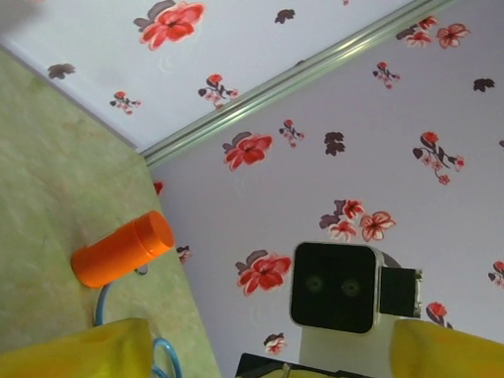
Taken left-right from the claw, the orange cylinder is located 14.2 centimetres to the left.
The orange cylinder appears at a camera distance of 43.7 centimetres.
